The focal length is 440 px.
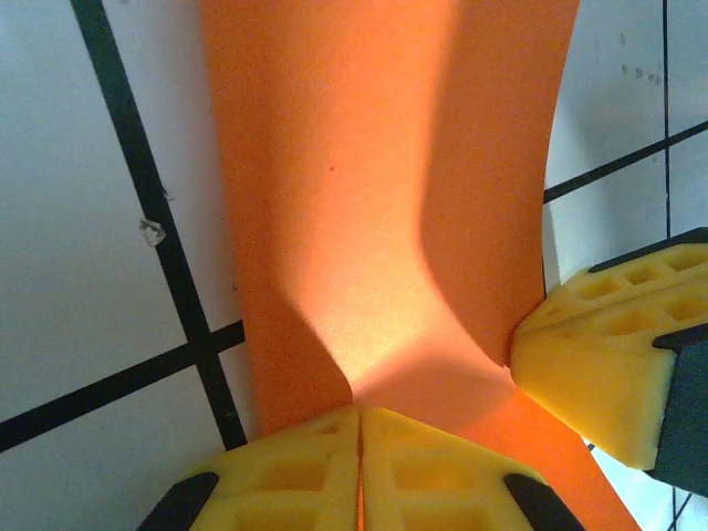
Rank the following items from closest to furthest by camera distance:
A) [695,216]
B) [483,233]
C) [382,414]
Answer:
1. [382,414]
2. [483,233]
3. [695,216]

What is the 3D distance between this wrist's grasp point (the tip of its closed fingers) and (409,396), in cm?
1.5

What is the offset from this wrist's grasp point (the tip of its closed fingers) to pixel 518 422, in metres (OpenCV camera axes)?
(0.048, 0.012, 0.036)

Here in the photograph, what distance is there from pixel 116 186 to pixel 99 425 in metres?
0.036

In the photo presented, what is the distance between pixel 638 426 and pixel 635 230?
0.098 meters

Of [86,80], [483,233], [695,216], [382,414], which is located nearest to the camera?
[86,80]

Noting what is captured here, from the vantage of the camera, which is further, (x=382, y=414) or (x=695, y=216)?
(x=695, y=216)

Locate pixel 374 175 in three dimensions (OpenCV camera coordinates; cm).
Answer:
(0.4, -1.8, 8.6)

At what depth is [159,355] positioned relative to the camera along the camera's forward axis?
0.070 metres

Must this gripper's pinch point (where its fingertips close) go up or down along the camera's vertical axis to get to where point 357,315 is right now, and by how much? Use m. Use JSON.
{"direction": "up", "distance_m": 0.025}

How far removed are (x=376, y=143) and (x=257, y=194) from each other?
27mm

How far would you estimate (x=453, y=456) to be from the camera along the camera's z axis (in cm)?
7.0

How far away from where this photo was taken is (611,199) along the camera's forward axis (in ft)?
0.511

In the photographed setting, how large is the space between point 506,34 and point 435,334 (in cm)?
7.4

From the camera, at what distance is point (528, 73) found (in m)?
0.112

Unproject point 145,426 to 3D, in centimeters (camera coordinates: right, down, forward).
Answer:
(-3.3, 2.5, 6.9)

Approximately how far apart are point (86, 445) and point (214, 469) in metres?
0.019

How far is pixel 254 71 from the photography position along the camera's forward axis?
0.069 meters

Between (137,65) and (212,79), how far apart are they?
0.011 meters

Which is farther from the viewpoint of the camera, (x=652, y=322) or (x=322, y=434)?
(x=652, y=322)

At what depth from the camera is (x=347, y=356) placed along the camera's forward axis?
0.291ft

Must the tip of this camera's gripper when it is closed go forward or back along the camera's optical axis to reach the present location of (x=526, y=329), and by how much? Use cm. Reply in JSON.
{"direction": "forward", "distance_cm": 2.9}

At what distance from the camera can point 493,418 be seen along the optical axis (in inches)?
4.88

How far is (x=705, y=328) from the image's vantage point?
9.3cm

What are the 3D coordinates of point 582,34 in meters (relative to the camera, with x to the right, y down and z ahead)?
(0.071, -0.072, 0.134)

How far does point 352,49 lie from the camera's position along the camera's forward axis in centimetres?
7.8
